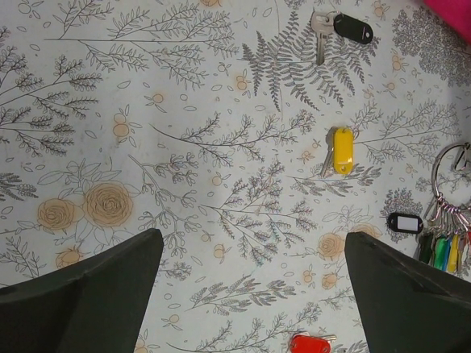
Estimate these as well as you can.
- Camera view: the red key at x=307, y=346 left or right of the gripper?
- right
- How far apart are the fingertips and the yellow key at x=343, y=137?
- approximately 0.215 meters
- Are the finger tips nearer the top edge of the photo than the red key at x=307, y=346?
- yes
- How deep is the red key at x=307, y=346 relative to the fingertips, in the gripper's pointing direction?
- approximately 0.009 meters
